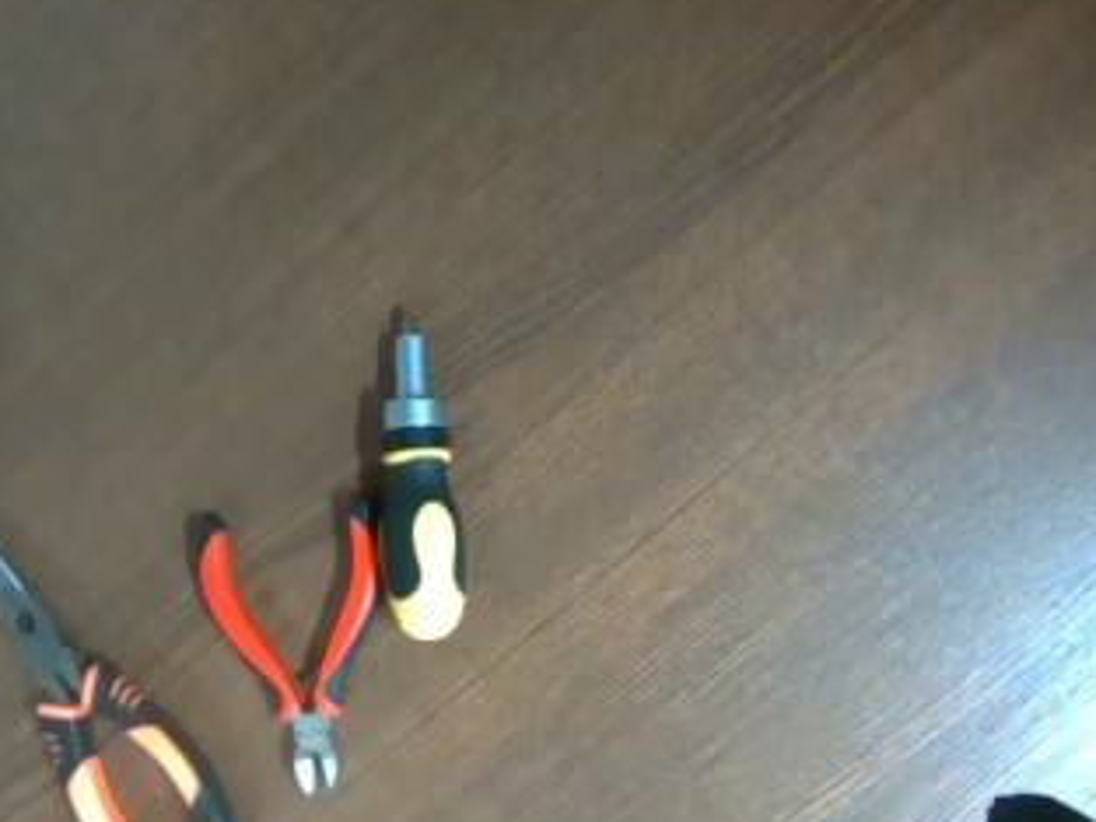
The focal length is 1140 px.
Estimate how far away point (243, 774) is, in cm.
43.3
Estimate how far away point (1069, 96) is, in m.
0.405
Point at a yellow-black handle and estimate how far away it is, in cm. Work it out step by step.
Position in the image: (421, 529)
Opposite edges: (421, 431), (421, 638)
Span in the image = 638 - 431 = 207 px
Real span ≈ 7.3 cm
Depth = focal length * real span / span in the image = 1140 * 7.3 / 207 = 40.2 cm
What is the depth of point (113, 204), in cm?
46.1
